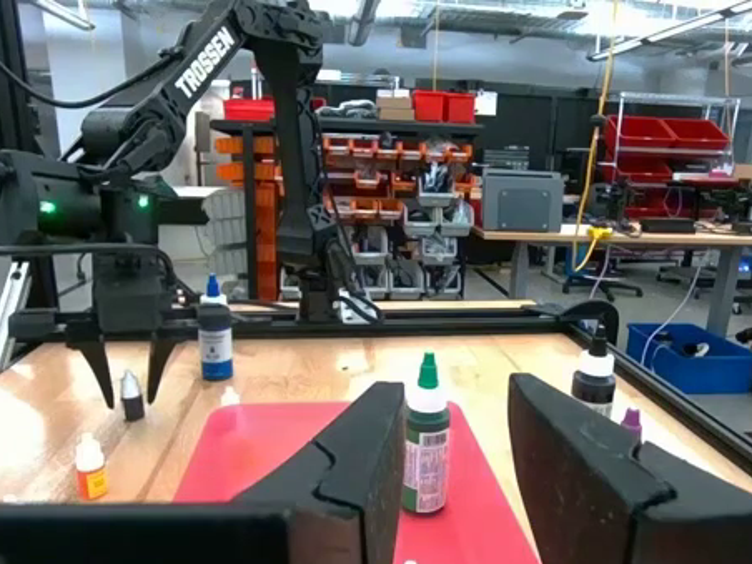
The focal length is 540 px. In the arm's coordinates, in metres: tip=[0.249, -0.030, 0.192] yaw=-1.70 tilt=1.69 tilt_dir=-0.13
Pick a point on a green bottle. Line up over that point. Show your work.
Green bottle: pixel (425, 436)
Spot straight below the gripper: below the picture
Offset right in the picture ~ 0.008 m
Offset up in the picture ~ 0.240 m
Picture right, in the arm's axes = (cos(yaw), sin(yaw)) = (cos(-1.70), sin(-1.70)) = (-0.129, -0.992)
Picture up, in the arm's axes = (-sin(yaw), cos(yaw)) = (0.992, -0.129)
Move = offset right * picture right + offset up * picture up = 0.008 * (-0.129, -0.992) + 0.240 * (0.992, -0.129) = (0.237, -0.039) m
Goal = tip + move = (0.249, -0.030) + (0.237, -0.039) = (0.486, -0.069) m
Length of the move = sqrt(0.237**2 + (-0.039)**2) = 0.240 m
Lined up to begin with (within 0.02 m)? 0.240 >= 0.02, so no
